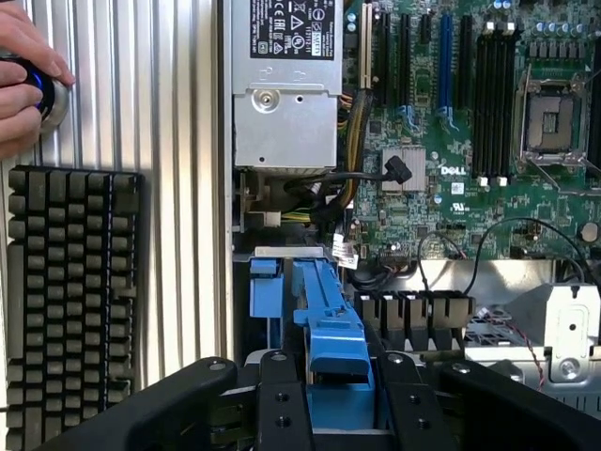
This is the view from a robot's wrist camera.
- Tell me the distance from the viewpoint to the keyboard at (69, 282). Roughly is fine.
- 36cm
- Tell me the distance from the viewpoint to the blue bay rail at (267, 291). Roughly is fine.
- 25cm
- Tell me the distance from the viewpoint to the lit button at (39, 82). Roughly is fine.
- 35cm
